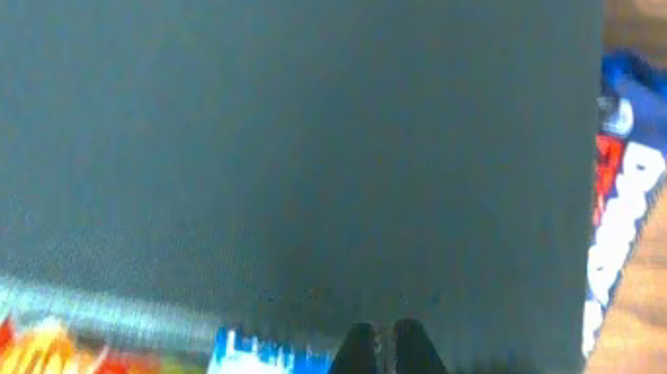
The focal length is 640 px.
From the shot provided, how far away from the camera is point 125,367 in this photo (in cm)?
17.1

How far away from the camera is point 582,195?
145mm

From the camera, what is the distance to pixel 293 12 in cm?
14.5

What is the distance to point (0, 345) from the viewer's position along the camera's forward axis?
170 mm

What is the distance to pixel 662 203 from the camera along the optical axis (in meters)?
0.183

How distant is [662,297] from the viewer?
0.623 ft
